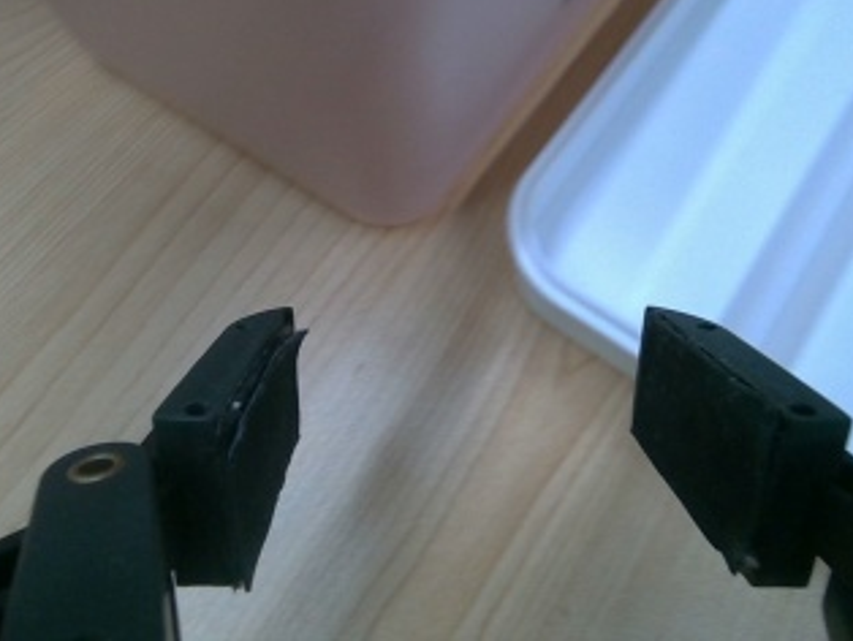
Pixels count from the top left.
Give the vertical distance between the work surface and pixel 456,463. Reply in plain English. Its height is 0.0 centimetres.
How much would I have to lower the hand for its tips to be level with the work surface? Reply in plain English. The drop is 5.5 centimetres.
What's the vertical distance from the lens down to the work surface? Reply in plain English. The camera is at 16.5 centimetres.
